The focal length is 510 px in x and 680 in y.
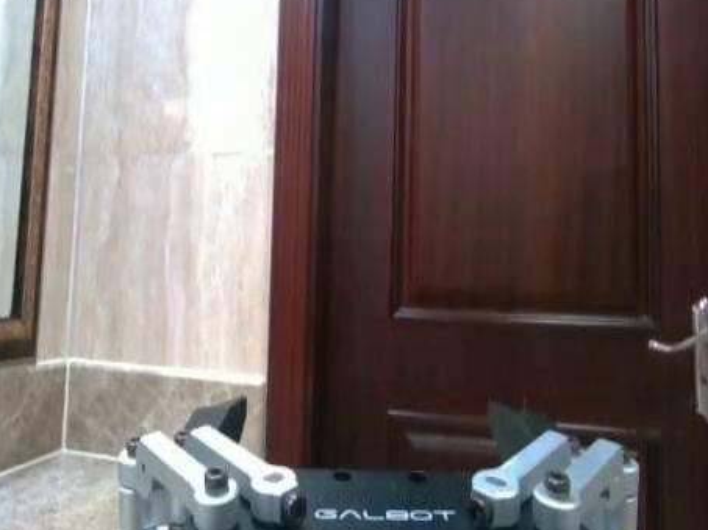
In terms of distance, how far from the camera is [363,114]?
97.0 cm

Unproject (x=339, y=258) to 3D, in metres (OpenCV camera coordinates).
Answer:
(-0.027, -0.009, 0.962)

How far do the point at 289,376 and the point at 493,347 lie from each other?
360mm

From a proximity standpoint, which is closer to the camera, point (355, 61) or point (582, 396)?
point (582, 396)

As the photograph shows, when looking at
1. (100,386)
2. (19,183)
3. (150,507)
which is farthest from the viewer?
(100,386)

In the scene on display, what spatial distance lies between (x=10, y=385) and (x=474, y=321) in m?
0.777

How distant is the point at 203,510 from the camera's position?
13.1cm

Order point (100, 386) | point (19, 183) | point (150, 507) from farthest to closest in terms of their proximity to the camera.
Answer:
point (100, 386), point (19, 183), point (150, 507)

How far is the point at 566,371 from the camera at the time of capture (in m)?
0.890

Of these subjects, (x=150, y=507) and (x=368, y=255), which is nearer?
(x=150, y=507)

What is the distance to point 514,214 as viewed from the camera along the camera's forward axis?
0.919m

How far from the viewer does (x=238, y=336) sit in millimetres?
889

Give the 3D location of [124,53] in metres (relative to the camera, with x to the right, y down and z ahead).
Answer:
(-0.447, -0.308, 0.966)

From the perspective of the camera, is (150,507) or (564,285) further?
(564,285)

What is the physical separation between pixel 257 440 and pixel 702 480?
0.730m

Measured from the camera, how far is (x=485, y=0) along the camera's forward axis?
94.8 cm

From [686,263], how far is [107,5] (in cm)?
112.0

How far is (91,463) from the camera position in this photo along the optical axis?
856 millimetres

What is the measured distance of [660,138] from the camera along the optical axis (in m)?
0.883

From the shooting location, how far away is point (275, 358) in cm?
85.1

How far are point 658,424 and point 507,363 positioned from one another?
0.252m

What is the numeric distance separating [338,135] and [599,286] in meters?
0.510

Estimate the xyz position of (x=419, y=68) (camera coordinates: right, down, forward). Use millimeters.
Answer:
(124, -281, 960)
